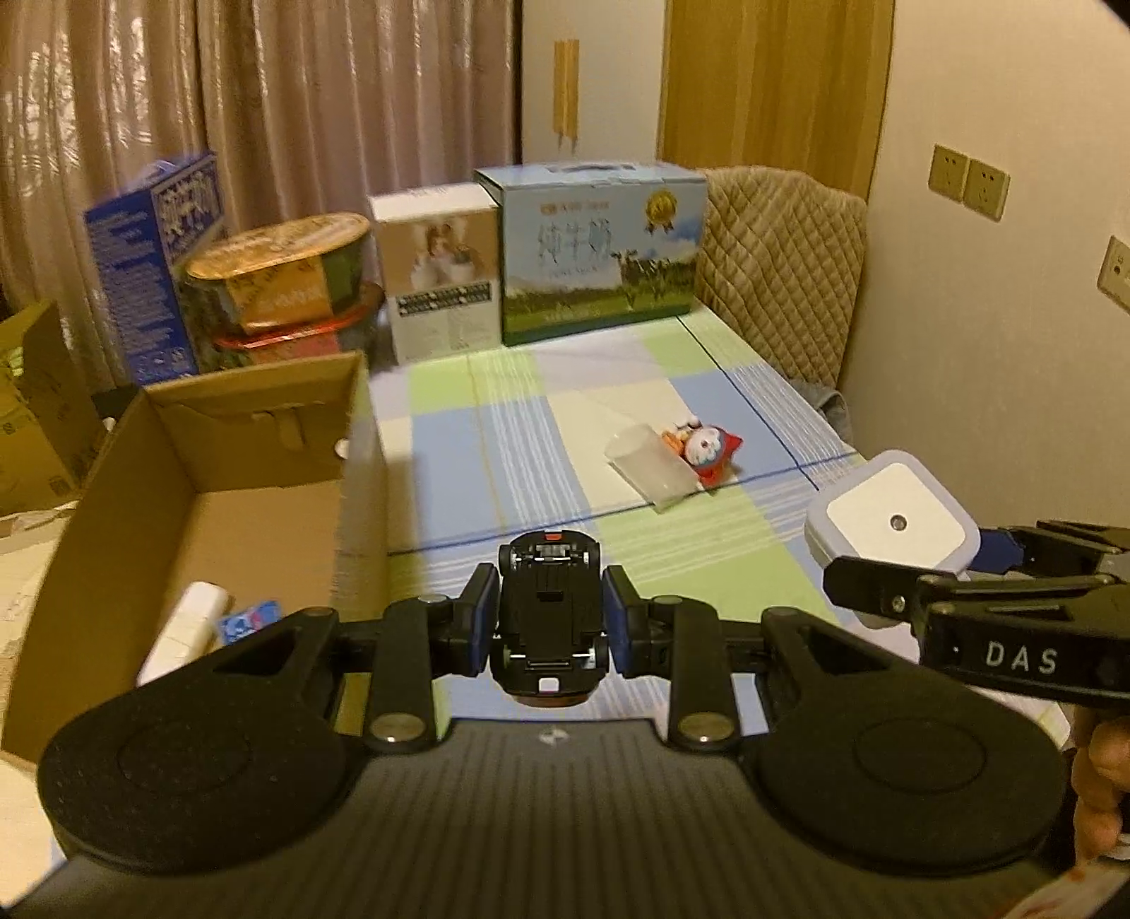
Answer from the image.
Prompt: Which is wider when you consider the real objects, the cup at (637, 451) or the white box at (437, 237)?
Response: The white box.

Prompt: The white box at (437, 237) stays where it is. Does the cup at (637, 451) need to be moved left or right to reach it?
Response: Left.

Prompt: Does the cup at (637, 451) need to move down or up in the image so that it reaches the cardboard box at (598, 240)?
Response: Up.

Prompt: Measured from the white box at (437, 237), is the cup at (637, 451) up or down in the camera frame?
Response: Down.

